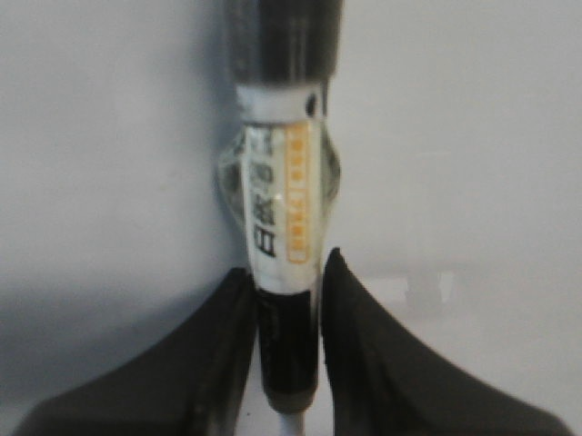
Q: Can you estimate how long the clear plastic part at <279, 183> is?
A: 0.042 meters.
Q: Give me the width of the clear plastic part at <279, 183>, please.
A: 0.028 meters.
